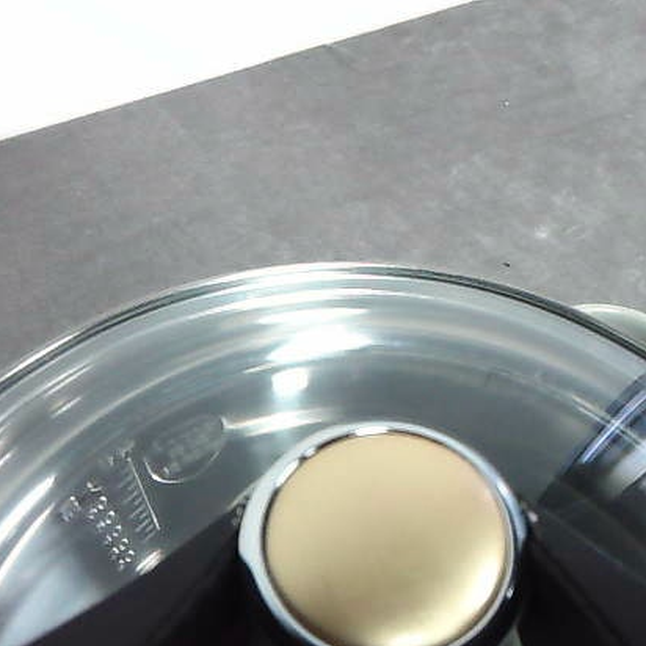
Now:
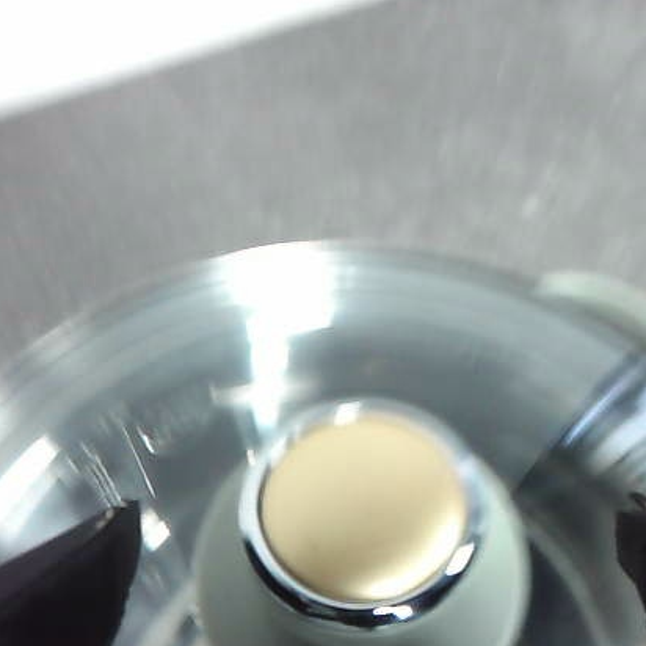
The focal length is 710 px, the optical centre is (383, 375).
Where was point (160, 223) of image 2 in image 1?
[165, 250]
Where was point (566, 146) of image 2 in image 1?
[577, 173]
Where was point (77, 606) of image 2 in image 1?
on the gripper
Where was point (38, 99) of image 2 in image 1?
[43, 128]
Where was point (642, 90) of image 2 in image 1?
out of view
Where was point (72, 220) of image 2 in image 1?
[75, 247]
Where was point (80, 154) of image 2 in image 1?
[85, 182]
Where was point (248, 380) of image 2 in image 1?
[257, 405]
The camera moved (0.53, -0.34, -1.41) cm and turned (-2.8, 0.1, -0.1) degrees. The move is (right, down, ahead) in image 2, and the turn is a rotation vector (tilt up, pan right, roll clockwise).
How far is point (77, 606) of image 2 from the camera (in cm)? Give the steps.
In image 1: it moves with the camera, so can't triangulate
Depth by eye ≈ 10.7 cm
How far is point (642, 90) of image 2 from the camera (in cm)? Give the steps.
In image 1: out of view, so can't triangulate
Depth by eye ≈ 55.5 cm
